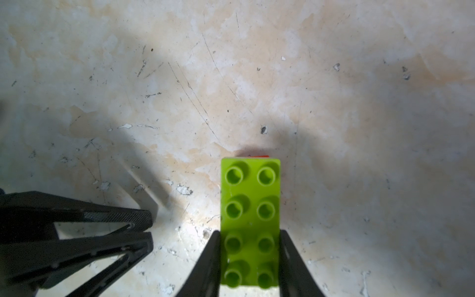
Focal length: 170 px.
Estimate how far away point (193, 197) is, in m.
0.14
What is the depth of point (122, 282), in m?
0.14
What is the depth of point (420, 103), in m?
0.13
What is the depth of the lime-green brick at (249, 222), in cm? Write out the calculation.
Real size ≈ 3.0 cm
Edges: (220, 222), (279, 223)
Size in the image = sqrt((279 - 220)^2 + (223 - 222)^2) = 59 px
Depth = focal length * real size / size in the image = 170 * 3.0 / 59 = 8.6 cm
